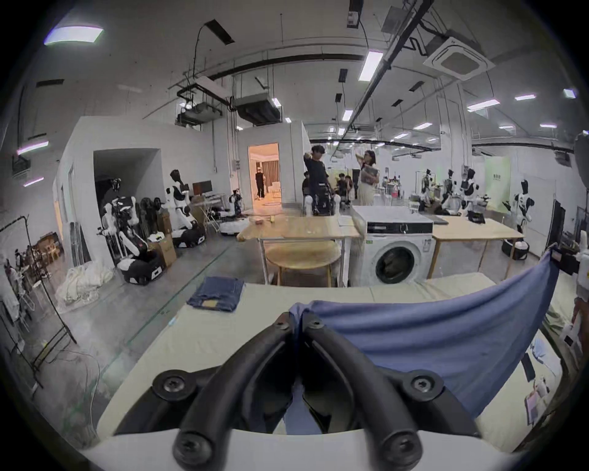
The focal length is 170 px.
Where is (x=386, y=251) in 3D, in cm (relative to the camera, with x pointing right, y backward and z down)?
(69.4, -121.1, 12.1)

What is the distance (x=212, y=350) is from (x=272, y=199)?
260.92 inches

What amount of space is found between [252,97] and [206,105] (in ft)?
4.400

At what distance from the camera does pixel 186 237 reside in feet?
9.526

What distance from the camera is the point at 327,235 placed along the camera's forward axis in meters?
1.286

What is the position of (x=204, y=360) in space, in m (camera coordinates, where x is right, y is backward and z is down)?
(-0.331, -0.479, 0.457)

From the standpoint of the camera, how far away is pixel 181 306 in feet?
4.968

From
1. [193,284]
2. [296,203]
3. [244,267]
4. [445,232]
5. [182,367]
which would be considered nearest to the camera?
[182,367]

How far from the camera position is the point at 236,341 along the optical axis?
585 mm

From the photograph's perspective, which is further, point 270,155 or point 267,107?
point 270,155

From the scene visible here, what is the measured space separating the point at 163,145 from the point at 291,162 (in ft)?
13.317

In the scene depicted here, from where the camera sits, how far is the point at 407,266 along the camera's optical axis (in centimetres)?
126.3

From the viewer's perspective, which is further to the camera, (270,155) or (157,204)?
(270,155)

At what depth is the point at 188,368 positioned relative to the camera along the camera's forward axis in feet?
1.414

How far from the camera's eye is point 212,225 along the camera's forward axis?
4.129 metres

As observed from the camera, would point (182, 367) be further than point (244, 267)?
No

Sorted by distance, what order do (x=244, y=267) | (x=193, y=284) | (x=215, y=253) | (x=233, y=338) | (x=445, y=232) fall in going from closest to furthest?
(x=233, y=338), (x=445, y=232), (x=193, y=284), (x=244, y=267), (x=215, y=253)

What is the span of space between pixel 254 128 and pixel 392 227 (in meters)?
6.064

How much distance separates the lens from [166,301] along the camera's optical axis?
1.556m

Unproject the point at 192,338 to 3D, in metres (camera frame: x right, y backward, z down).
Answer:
(-0.426, -0.569, 0.430)

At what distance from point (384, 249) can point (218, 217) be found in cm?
384.9

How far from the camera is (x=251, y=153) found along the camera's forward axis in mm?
6140

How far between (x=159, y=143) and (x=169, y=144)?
1.218 feet
